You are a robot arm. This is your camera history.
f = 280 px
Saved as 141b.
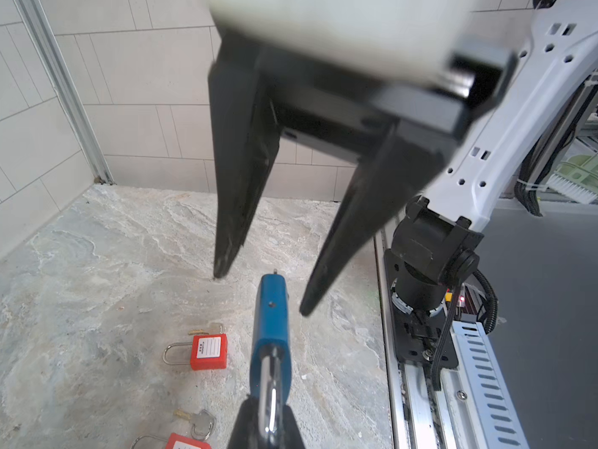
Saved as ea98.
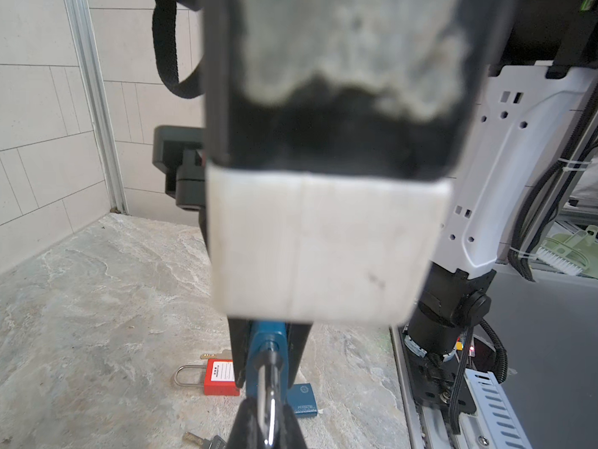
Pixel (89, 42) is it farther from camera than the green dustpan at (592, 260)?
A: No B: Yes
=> A
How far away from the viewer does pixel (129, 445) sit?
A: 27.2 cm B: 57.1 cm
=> A
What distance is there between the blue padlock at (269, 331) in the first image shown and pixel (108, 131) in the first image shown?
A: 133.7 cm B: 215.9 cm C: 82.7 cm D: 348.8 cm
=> C
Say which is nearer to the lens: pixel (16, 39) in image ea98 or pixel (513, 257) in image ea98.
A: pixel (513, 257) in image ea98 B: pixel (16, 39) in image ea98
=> B
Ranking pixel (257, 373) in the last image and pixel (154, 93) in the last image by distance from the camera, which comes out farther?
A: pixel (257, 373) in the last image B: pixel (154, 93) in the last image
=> B
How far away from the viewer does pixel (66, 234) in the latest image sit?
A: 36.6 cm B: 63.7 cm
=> B
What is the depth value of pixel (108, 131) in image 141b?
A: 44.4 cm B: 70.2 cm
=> B
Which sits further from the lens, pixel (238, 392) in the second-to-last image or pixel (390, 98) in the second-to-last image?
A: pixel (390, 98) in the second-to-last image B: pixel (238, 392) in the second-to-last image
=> B
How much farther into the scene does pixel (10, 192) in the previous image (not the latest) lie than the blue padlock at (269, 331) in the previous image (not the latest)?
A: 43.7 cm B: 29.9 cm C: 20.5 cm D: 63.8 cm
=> A
